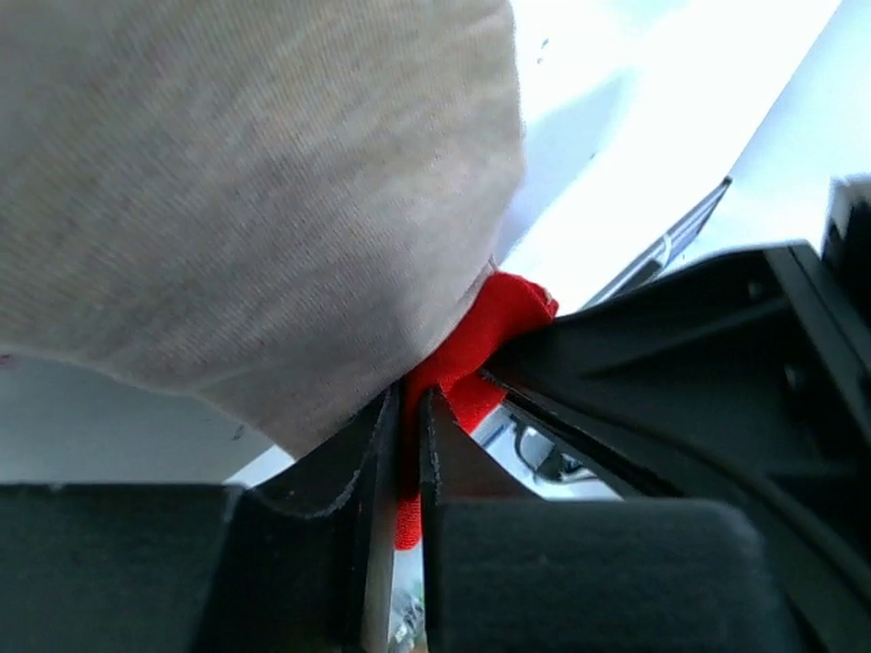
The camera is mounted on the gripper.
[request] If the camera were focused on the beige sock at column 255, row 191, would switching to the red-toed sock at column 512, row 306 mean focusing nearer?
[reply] no
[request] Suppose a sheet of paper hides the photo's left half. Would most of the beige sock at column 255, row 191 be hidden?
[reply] yes
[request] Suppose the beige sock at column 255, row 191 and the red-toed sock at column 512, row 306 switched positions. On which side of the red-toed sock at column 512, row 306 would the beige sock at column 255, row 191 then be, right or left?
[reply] right
